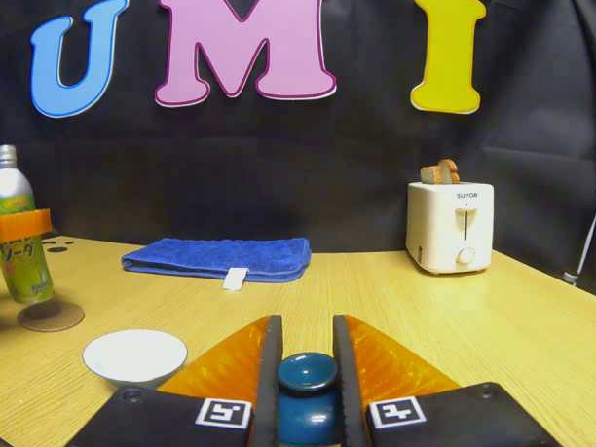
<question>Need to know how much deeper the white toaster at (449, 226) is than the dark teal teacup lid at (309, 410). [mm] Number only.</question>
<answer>353</answer>
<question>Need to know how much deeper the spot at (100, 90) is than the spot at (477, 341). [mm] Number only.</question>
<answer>274</answer>
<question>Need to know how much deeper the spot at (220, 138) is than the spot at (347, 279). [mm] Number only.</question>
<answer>90</answer>
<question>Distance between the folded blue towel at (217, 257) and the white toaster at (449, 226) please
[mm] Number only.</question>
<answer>417</answer>
